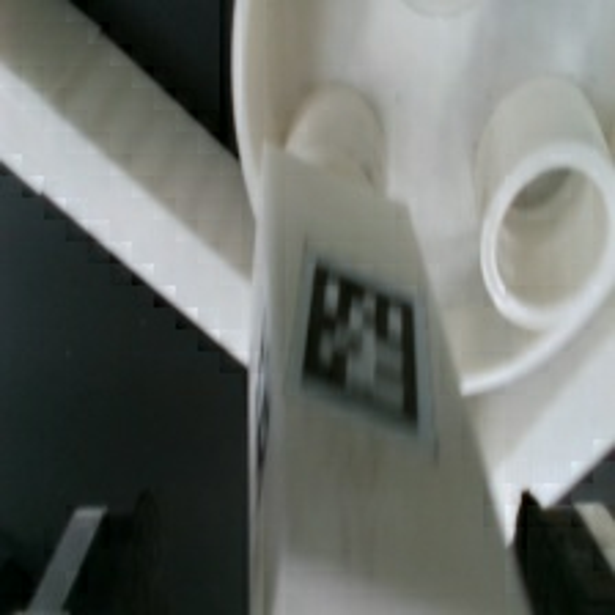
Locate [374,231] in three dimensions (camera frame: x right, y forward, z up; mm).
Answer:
(14, 97, 9)

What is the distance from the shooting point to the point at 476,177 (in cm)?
12.6

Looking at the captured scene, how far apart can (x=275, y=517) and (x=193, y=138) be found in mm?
104

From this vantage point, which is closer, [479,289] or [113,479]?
[479,289]

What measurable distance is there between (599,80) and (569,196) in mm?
20

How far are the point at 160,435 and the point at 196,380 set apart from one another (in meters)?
0.037

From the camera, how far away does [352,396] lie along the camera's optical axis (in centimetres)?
7.4

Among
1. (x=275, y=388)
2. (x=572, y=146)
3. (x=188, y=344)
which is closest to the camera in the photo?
(x=275, y=388)

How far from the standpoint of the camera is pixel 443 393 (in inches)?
3.09

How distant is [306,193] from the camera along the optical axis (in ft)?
0.322

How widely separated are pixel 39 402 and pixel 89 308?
64 millimetres

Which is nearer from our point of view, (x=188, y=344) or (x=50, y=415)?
(x=188, y=344)

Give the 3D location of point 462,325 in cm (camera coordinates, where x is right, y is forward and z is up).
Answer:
(4.9, 14.2, -0.4)

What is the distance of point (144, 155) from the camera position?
0.136m

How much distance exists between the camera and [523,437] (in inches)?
5.45

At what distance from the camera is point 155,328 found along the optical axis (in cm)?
19.9

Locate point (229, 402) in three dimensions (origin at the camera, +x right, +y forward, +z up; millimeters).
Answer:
(-40, 207, -27)

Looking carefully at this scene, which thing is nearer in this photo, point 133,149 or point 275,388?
point 275,388

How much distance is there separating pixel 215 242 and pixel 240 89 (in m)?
0.033

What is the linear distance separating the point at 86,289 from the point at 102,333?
0.049 feet

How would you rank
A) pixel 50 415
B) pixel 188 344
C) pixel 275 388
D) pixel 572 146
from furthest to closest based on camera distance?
pixel 50 415 → pixel 188 344 → pixel 572 146 → pixel 275 388

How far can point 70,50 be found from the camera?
0.450ft

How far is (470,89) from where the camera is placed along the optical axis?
0.402 ft
